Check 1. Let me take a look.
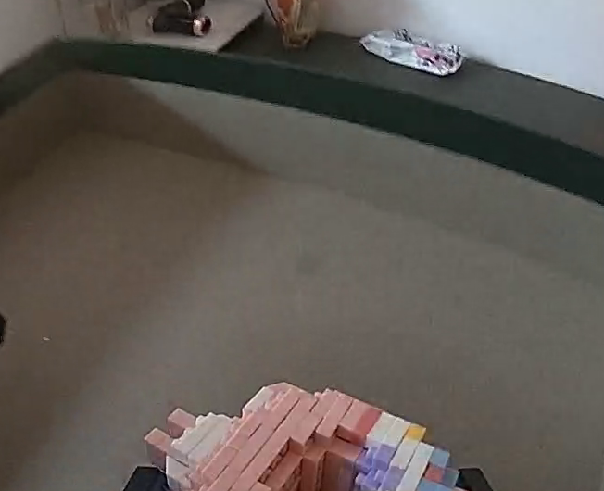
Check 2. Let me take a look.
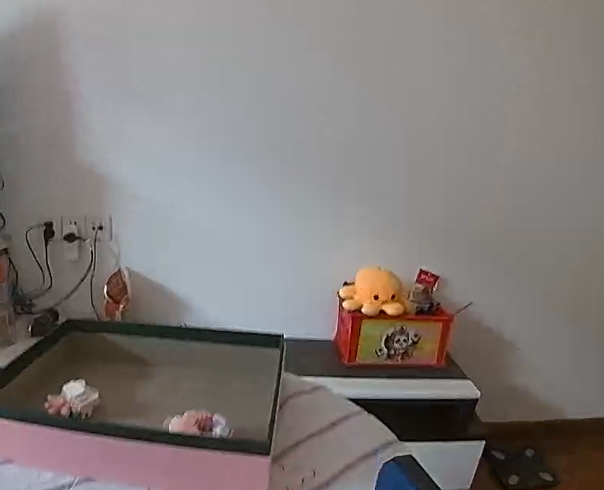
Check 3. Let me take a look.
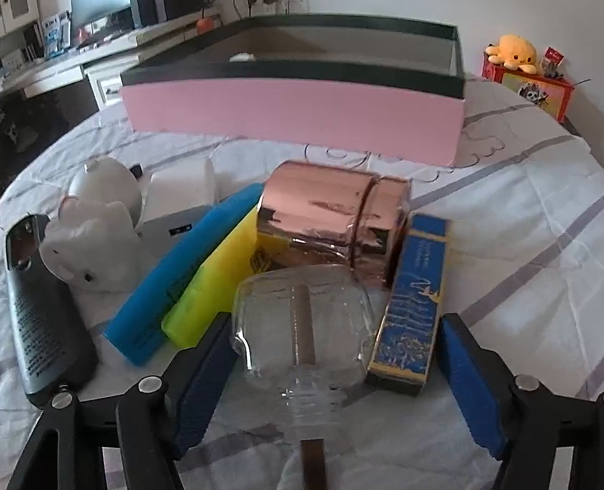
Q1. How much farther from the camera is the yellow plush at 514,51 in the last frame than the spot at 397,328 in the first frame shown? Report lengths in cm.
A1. 60.5 centimeters

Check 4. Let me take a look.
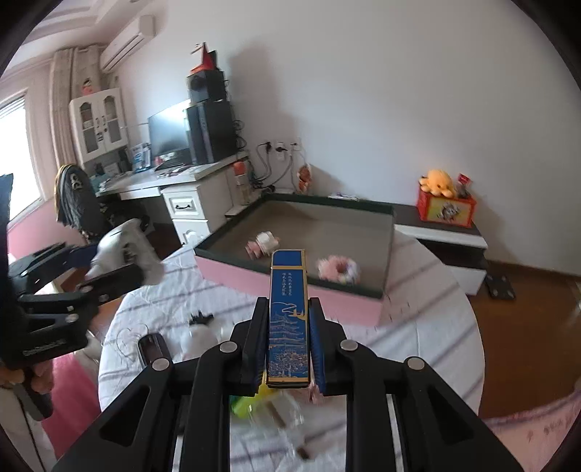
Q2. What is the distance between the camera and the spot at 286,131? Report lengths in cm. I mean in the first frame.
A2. 23.0 centimeters

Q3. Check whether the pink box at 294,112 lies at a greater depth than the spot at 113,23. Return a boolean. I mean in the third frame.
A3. False

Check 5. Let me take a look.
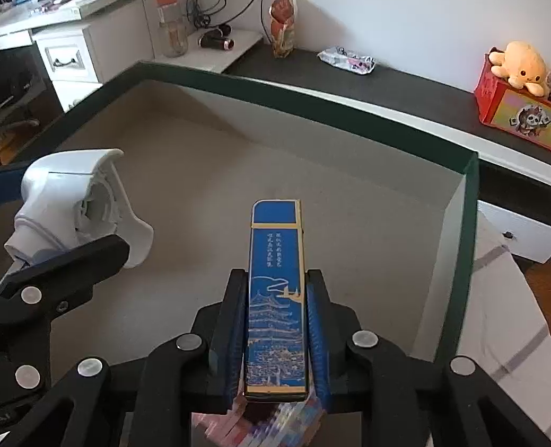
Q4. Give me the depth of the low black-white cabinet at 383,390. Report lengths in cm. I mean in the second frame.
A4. 122.9 centimeters

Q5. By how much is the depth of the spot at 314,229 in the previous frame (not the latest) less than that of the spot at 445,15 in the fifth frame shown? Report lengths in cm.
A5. 33.2 centimeters

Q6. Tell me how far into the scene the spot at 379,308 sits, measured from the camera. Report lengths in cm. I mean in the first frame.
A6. 19.6 centimeters

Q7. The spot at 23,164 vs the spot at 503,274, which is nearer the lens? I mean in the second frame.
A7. The spot at 23,164

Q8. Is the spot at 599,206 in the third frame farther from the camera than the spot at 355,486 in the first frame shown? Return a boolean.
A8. True

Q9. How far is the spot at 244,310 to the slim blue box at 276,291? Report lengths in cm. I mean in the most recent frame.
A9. 1.3 centimeters

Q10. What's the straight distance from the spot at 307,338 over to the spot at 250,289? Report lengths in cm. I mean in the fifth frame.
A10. 2.6 centimeters

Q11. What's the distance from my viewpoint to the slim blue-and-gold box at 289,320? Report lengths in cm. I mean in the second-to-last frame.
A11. 10.3 centimeters

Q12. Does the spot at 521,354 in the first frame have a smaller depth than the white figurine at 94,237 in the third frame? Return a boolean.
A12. False

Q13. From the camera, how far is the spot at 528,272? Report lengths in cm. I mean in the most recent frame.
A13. 94.8 centimeters

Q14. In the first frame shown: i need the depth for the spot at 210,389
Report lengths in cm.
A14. 17.1 centimeters

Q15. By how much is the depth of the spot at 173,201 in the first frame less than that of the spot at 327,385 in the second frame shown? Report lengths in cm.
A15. 99.7 centimeters

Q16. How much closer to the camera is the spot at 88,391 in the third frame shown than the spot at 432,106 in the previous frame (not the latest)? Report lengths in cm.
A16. 73.6 centimeters

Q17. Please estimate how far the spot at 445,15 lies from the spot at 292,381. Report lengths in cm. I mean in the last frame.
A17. 111.3 centimeters

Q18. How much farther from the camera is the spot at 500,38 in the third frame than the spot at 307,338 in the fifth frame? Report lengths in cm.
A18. 81.7 centimeters

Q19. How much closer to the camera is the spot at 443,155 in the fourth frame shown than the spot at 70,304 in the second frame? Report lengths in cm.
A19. 47.5 centimeters

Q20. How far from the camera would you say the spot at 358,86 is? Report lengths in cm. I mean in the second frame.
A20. 144.8 centimeters

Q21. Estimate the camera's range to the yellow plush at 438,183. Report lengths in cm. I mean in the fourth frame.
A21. 91.2 centimeters

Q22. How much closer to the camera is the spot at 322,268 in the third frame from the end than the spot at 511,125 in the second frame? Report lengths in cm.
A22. 140.3 centimeters

